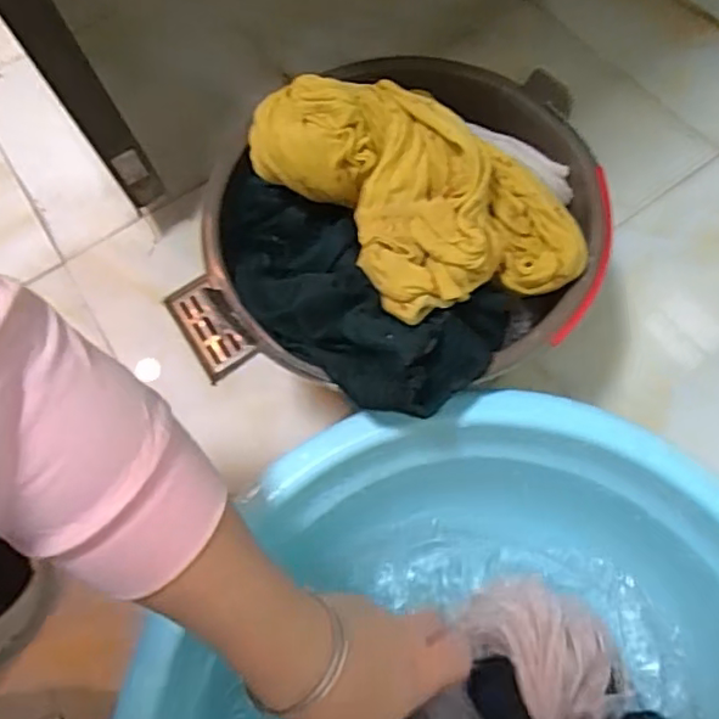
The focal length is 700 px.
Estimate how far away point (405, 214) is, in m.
0.395
